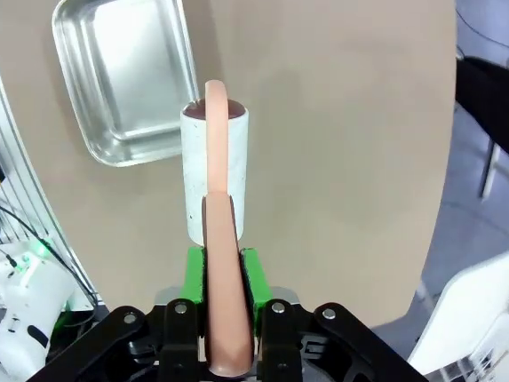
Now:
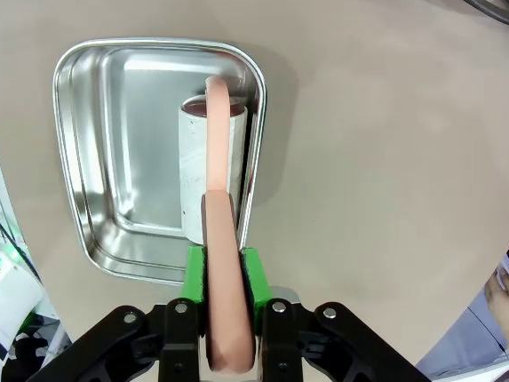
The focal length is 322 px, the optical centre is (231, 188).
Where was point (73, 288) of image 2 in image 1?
[92, 227]
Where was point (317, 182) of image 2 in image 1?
[249, 57]
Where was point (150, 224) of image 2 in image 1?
[139, 131]
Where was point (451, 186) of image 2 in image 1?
[360, 35]
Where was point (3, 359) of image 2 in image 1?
[45, 346]
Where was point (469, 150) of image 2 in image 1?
[360, 4]
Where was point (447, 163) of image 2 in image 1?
[346, 18]
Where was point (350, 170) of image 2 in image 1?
[269, 41]
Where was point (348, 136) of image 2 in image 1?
[257, 17]
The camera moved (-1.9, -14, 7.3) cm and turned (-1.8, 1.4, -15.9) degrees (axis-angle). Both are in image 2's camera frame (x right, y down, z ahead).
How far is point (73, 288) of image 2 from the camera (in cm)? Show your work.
Same point in image 1: (92, 227)
Lens distortion: too large to triangulate
Estimated depth ≈ 35.4 cm
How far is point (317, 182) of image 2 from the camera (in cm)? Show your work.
Same point in image 1: (249, 57)
Lens distortion: too large to triangulate
Estimated depth ≈ 25.9 cm
